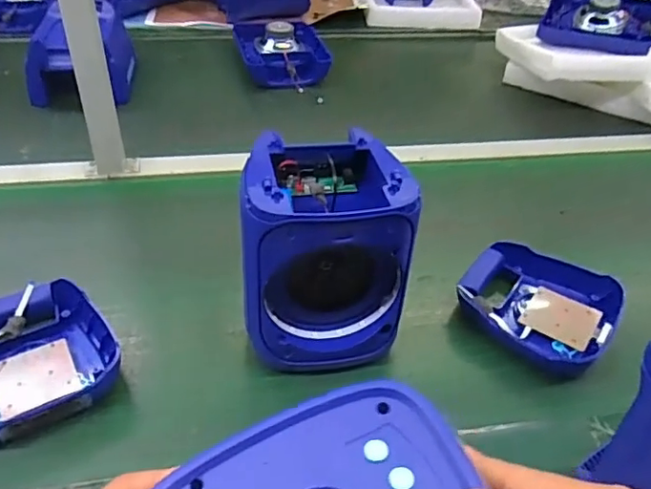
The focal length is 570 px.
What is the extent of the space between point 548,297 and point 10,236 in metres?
0.78

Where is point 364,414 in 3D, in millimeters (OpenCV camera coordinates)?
(20, 88, 298)

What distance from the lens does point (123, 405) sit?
61.6 cm

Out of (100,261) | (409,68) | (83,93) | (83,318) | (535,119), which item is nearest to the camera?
(83,318)

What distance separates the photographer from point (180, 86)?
1336 millimetres

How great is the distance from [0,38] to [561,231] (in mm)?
1263

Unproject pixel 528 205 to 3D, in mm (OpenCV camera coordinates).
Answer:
(328, -62, 925)

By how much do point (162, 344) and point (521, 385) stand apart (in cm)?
65.7

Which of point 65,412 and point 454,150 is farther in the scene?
point 454,150

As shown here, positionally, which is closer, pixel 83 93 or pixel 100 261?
pixel 83 93

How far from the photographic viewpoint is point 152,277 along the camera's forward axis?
40.58 inches

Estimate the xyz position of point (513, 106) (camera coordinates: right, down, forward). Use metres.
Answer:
(0.425, -0.313, 1.299)

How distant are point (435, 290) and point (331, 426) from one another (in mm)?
489

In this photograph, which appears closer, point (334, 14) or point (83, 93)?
point (83, 93)

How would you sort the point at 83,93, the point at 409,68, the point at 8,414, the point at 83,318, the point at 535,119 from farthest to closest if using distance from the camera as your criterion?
the point at 409,68 → the point at 535,119 → the point at 83,93 → the point at 83,318 → the point at 8,414

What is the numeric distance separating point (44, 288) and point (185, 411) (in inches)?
19.69

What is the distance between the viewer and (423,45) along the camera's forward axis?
5.250 ft

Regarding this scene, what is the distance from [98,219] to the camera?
0.95 meters

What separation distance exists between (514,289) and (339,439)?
1.683 ft

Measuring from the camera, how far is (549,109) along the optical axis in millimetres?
1278

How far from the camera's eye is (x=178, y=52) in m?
1.31

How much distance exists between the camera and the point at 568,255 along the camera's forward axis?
2.925 feet

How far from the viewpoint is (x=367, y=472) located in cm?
27.5
